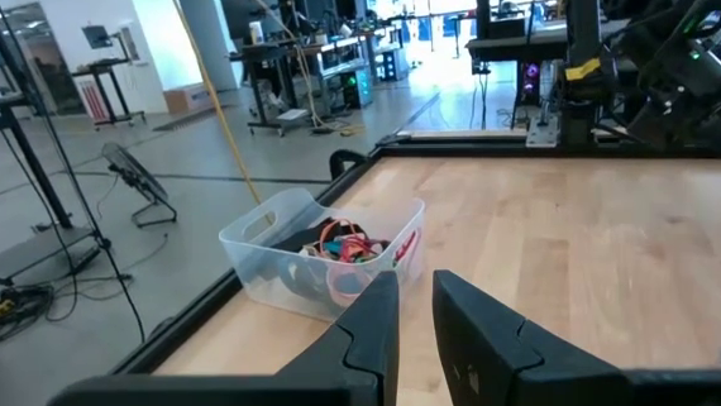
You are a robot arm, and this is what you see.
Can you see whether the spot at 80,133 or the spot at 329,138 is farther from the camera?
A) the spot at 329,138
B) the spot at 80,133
B)
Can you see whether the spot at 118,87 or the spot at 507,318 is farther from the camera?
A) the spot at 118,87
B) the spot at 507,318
A)
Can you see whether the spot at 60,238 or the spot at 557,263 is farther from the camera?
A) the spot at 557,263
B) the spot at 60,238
B)
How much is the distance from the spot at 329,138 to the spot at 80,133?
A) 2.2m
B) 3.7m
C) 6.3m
B)
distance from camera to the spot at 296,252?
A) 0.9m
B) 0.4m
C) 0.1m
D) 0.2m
B)
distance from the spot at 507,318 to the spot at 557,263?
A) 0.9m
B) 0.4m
B)
